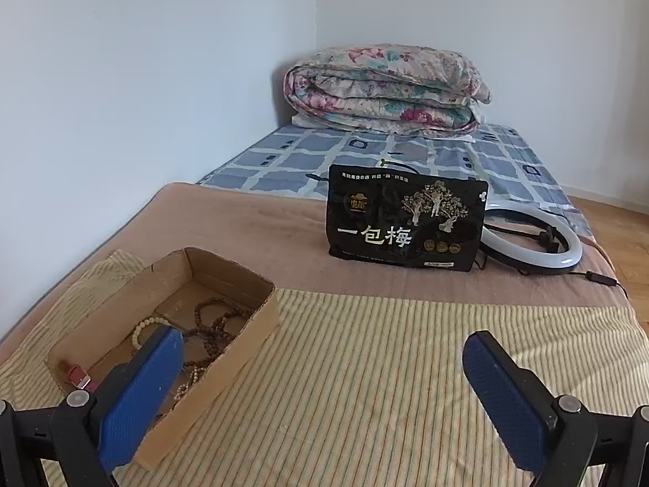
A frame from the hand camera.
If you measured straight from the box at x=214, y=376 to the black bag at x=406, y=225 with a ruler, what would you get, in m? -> about 0.336 m
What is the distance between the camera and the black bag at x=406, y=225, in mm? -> about 491 mm
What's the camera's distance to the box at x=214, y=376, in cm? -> about 29.8 cm
